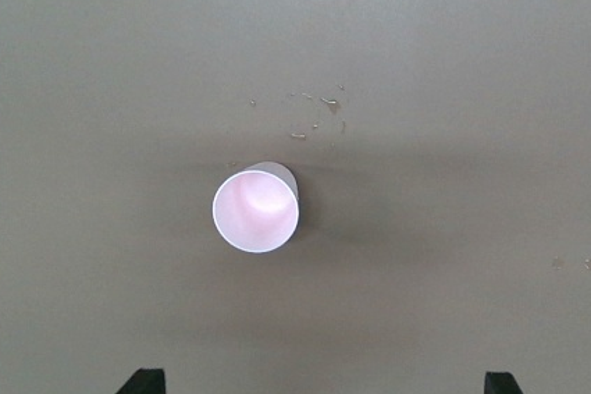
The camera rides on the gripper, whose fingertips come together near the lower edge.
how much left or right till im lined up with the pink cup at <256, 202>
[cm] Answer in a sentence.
To be in line with the pink cup at <256, 202>, the fingertips should slide 9.9cm left.
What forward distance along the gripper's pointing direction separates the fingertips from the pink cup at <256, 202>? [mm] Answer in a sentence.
Measured along the approach axis, the fingertips are short of the pink cup at <256, 202> by 393mm.
